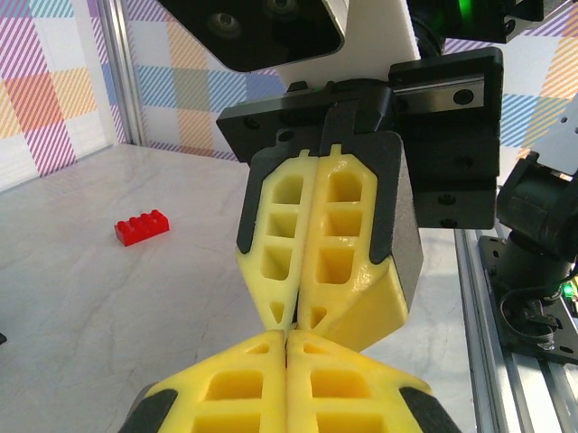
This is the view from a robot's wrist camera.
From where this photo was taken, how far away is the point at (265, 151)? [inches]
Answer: 4.9 inches
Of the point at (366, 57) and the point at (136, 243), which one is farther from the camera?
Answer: the point at (136, 243)
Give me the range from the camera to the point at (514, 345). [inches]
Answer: 13.0 inches
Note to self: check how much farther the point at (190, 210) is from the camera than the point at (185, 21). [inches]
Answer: 17.9 inches
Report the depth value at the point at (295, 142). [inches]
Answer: 4.8 inches
